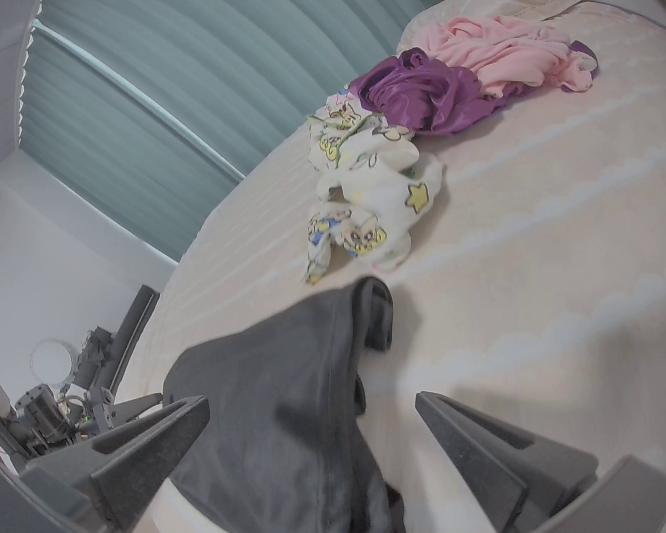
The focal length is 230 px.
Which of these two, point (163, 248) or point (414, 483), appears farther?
point (163, 248)

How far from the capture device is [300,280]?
249 millimetres

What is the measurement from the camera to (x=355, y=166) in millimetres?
183

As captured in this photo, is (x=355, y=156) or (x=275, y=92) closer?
(x=355, y=156)

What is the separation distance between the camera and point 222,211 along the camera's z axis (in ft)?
3.582

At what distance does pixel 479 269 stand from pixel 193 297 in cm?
62.5

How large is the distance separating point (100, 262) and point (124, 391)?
1.998 m

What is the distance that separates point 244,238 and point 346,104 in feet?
1.151

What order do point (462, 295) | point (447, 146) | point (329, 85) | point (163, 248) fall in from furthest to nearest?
1. point (163, 248)
2. point (329, 85)
3. point (447, 146)
4. point (462, 295)

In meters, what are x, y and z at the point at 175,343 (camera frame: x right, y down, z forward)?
(-0.361, 0.176, 0.432)

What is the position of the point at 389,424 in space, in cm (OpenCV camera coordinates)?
(3.4, 8.8, 11.1)

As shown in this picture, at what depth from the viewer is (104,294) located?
163.7 centimetres

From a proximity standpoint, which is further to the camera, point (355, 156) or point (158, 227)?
point (158, 227)

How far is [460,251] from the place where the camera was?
0.148 meters

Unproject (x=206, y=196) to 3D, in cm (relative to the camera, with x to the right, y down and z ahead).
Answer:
(-104.0, -60.5, 170.1)

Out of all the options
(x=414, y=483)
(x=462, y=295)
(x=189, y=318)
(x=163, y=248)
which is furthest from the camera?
(x=163, y=248)

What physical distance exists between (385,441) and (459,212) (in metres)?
0.164

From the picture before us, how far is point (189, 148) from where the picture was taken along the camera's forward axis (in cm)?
137.0

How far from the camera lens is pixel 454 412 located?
2.67 inches

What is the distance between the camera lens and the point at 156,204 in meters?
1.728

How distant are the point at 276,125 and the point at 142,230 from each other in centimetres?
186.0

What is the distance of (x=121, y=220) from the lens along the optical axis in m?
1.824

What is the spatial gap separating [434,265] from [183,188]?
2072 millimetres
